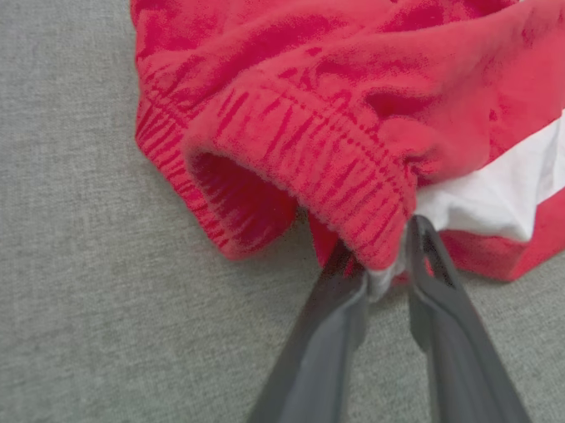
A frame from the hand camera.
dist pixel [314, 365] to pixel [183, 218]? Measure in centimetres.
I get 8.4 centimeters.
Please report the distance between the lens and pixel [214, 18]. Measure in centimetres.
It's roughly 16.0 centimeters from the lens.
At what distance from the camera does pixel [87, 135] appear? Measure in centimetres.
I'd say 15.2 centimeters.
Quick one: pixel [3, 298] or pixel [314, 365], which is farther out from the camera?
Pixel [3, 298] is farther.
